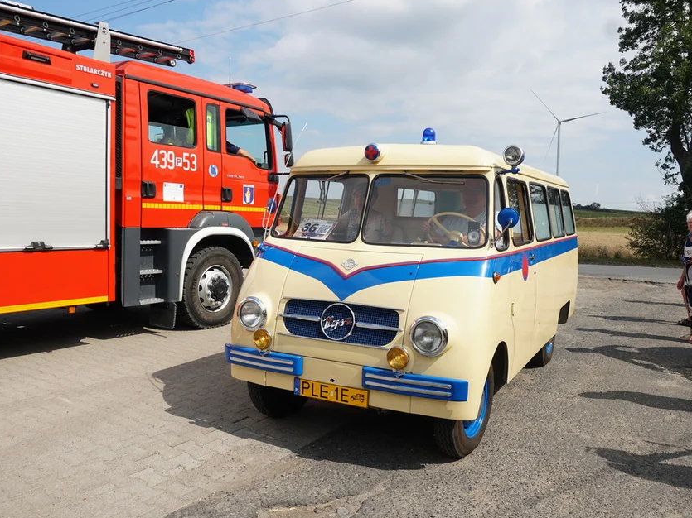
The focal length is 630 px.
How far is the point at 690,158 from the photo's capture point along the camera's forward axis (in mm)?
25323

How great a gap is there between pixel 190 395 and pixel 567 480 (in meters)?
3.28

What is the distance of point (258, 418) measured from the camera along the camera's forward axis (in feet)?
17.0

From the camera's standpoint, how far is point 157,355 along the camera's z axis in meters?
7.17

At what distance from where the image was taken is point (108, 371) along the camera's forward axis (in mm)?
6446

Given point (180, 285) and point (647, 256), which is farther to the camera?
point (647, 256)

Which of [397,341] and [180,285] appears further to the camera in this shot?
[180,285]

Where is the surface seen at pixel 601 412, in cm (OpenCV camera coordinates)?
(226, 136, 558)

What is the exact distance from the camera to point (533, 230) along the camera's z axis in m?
5.71

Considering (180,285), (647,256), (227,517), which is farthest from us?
(647,256)

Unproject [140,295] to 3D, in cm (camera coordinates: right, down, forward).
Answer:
(-247, 44, 764)

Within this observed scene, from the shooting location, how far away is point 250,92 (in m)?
9.42

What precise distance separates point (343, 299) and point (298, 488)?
1256 mm

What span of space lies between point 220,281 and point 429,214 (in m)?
4.53

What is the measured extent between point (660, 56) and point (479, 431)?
2420cm

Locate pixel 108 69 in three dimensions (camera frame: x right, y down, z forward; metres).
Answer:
(-2.68, -2.14, 7.19)

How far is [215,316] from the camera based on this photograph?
8710 millimetres

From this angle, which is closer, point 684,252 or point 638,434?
point 638,434

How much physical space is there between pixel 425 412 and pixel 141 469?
1891mm

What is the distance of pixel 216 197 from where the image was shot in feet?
28.0

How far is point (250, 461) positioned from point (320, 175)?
7.56ft

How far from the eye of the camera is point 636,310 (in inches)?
476

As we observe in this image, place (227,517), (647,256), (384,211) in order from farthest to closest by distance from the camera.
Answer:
(647,256)
(384,211)
(227,517)
